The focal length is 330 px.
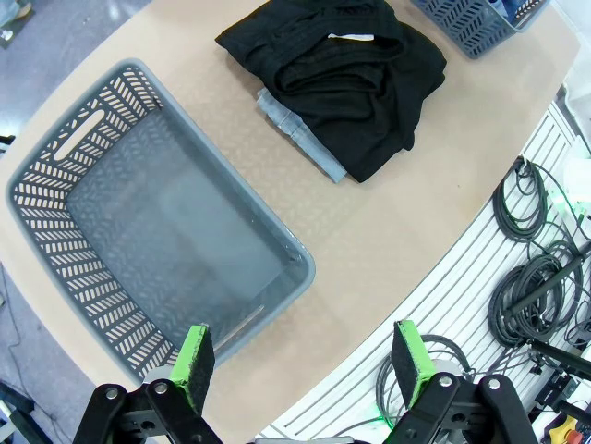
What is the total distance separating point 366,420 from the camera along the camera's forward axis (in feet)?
1.859

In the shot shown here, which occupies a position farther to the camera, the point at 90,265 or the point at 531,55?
the point at 531,55

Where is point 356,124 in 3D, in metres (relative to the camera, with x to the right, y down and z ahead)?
(0.078, -0.121, 0.393)

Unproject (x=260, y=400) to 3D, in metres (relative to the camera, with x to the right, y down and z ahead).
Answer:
(-0.045, 0.246, 0.420)

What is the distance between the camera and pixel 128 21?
41.5cm

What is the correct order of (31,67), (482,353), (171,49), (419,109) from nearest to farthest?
1. (419,109)
2. (171,49)
3. (482,353)
4. (31,67)

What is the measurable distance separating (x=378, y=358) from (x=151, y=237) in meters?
0.448

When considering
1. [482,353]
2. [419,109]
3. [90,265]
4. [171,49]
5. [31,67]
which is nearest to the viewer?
[90,265]

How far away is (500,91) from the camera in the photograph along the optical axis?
18.22 inches

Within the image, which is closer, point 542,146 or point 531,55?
point 531,55

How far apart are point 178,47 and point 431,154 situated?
1.313ft

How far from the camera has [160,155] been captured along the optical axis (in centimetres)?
41.2

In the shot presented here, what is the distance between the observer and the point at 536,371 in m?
0.573

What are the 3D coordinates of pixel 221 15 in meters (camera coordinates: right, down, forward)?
(-0.109, -0.312, 0.426)

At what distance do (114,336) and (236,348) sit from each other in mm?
142

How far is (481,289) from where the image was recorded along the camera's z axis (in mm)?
602

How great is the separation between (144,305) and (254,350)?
15.9 cm

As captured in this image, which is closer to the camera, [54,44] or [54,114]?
[54,114]

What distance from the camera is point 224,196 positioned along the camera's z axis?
0.419 meters

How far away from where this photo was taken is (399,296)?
0.439 metres

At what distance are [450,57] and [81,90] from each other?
1.915 ft

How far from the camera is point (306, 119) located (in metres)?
0.387

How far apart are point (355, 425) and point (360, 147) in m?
0.518
